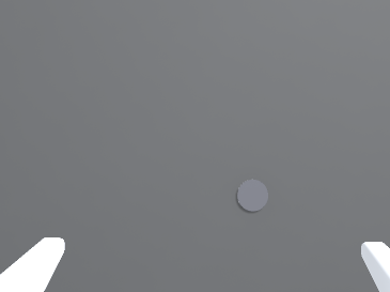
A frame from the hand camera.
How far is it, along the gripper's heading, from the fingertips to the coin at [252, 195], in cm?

19.0cm

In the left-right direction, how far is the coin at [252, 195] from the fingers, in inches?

1.1in right

